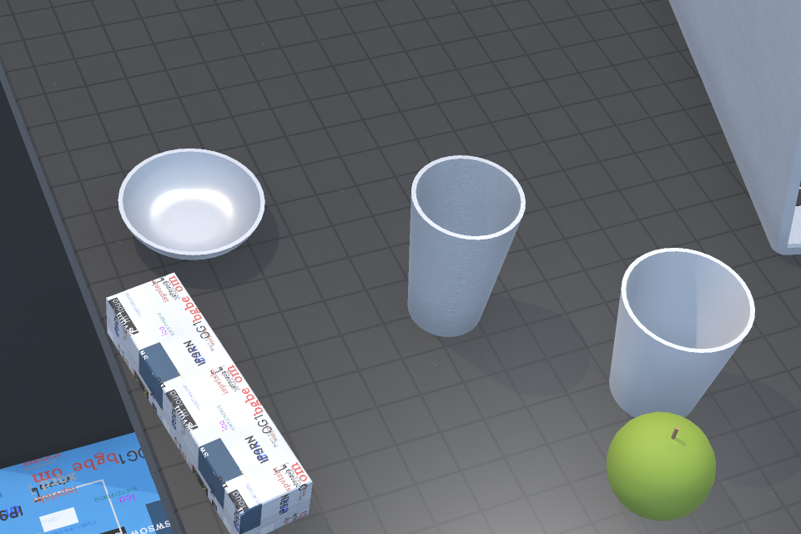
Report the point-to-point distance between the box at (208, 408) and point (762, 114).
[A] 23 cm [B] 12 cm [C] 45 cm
[C]
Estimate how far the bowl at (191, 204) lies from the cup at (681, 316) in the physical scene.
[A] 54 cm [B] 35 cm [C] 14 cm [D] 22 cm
[B]
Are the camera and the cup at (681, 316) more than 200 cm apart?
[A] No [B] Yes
[A]
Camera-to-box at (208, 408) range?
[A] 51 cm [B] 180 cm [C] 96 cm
[C]
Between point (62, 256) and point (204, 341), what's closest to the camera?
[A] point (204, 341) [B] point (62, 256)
[A]
